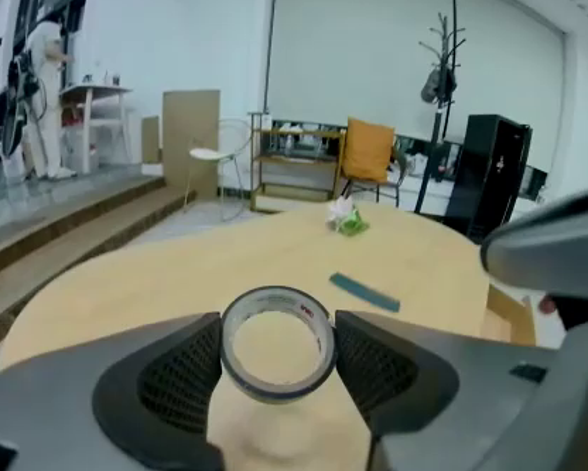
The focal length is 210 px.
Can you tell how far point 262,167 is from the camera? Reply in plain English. 1.90 metres from the camera.
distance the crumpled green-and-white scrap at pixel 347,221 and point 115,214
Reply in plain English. They're about 1.55 metres apart.
